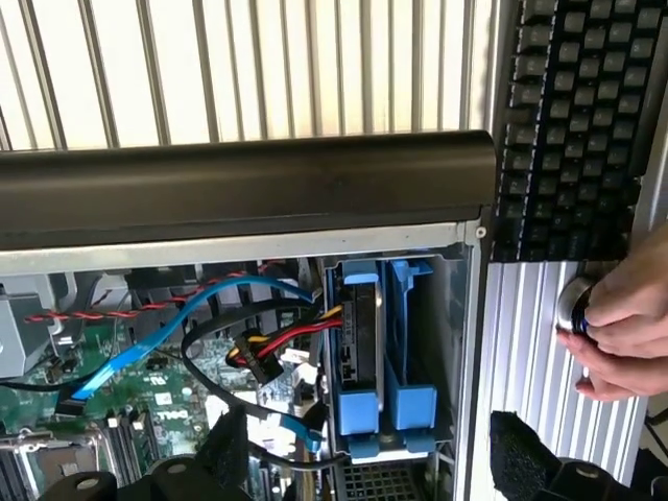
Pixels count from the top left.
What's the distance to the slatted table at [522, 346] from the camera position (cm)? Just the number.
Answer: 40.8
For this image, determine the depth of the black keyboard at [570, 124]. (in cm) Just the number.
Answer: 30.9
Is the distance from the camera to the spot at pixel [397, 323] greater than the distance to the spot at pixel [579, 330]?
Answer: no
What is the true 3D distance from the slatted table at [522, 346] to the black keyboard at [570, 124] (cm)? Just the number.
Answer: 21.4
